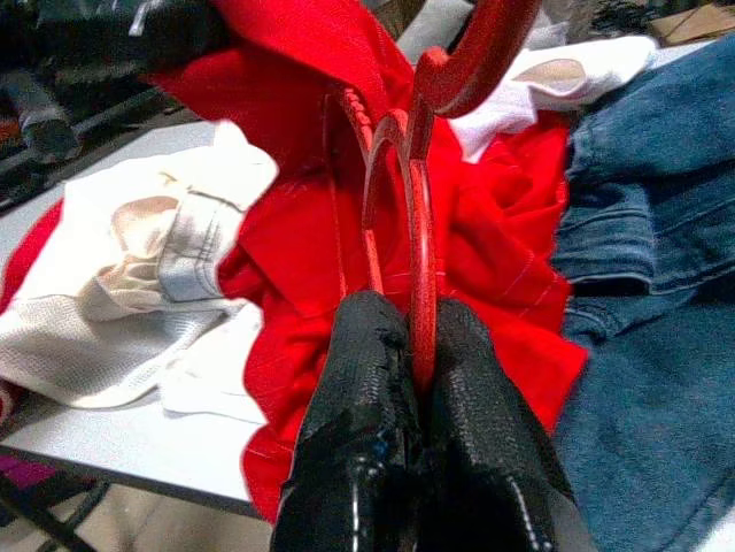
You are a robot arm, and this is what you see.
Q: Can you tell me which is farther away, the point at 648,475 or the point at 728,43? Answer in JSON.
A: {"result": "point at 728,43"}
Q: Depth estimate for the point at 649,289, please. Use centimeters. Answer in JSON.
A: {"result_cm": 20.8}
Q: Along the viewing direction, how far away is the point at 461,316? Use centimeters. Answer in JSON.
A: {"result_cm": 7.8}
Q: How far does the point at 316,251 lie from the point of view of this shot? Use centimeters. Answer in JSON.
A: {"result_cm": 21.0}
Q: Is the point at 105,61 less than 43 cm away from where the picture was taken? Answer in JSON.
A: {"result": true}
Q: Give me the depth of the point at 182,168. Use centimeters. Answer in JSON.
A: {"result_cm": 41.8}
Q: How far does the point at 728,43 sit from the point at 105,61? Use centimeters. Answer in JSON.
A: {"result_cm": 28.9}
